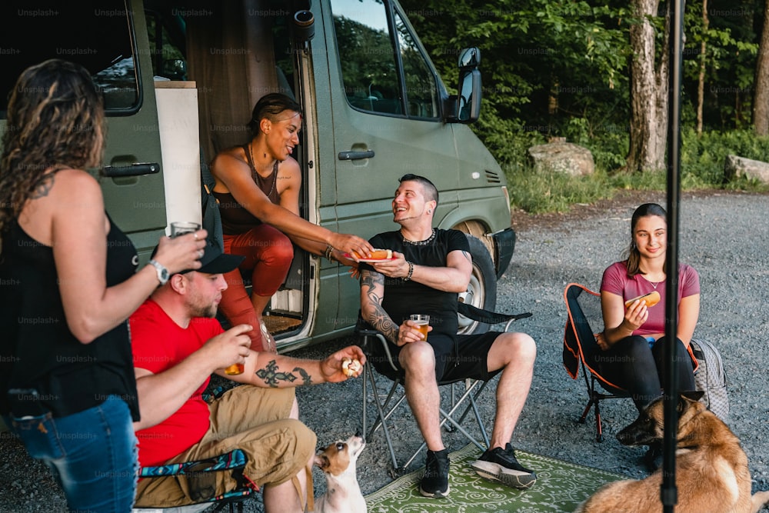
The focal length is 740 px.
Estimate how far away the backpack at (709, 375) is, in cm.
350.8
